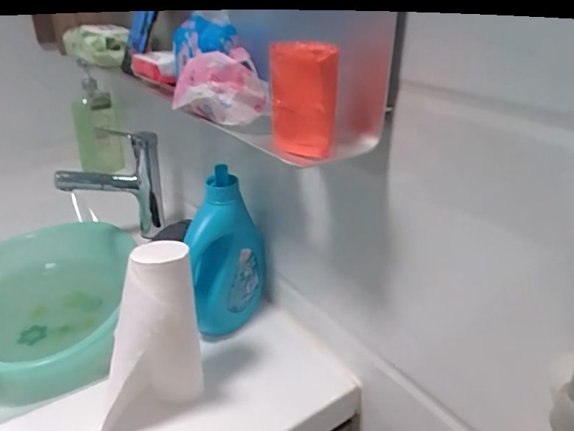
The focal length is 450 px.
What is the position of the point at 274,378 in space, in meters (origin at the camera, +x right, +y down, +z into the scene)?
(-0.016, 0.207, 0.572)

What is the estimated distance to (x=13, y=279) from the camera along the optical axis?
34.21 inches

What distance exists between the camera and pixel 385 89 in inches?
17.26

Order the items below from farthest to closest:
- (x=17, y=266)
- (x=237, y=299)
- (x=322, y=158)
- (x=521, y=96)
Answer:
(x=17, y=266) > (x=237, y=299) > (x=322, y=158) > (x=521, y=96)

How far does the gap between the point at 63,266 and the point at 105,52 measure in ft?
1.393

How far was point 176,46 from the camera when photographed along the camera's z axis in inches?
20.57

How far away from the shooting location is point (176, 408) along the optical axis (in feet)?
1.720

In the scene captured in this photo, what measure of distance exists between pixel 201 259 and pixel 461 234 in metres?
0.321

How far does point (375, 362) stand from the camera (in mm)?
531

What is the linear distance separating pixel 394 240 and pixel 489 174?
0.433ft

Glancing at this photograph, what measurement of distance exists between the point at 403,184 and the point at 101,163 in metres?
0.859

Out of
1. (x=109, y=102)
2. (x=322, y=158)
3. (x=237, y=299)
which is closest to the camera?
(x=322, y=158)

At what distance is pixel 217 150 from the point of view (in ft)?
2.578

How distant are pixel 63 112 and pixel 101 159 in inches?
5.21

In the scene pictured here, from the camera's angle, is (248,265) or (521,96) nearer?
(521,96)

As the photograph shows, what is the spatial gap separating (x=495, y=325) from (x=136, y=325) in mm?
404

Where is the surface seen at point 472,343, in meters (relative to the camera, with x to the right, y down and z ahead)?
(0.225, 0.154, 0.545)

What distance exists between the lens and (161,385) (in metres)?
0.529

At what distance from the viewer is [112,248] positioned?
869mm

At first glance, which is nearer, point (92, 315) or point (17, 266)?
point (92, 315)

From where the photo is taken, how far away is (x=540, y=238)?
0.453 m

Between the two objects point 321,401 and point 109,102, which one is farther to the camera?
point 109,102

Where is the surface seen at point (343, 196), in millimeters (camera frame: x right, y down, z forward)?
(61, -20, 484)
